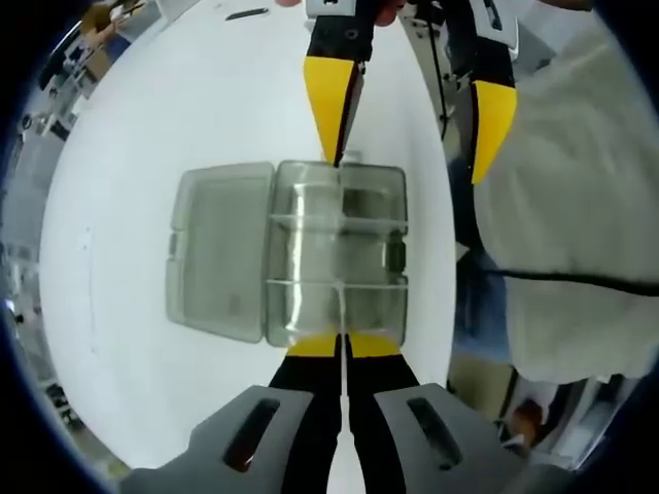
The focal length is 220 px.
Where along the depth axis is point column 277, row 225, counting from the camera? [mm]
Close to 192 millimetres.
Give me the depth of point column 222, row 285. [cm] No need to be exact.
Approximately 19 centimetres.
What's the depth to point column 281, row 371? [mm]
Estimated at 71 millimetres.
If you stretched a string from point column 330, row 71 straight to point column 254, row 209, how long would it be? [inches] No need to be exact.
Estimated: 6 inches.
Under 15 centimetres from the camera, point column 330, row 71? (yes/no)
yes
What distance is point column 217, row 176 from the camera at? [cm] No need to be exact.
About 20 centimetres.
